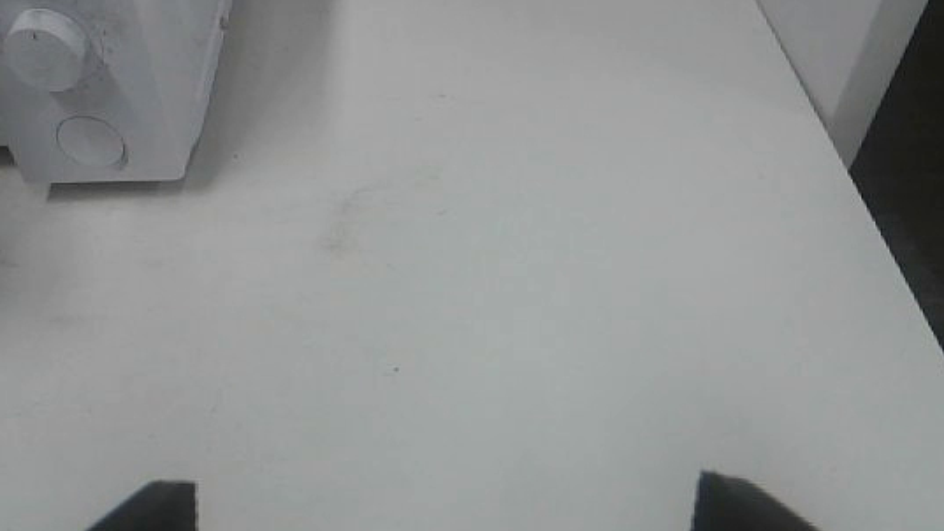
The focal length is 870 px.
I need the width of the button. 35 mm
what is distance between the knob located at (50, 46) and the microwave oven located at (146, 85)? 51 mm
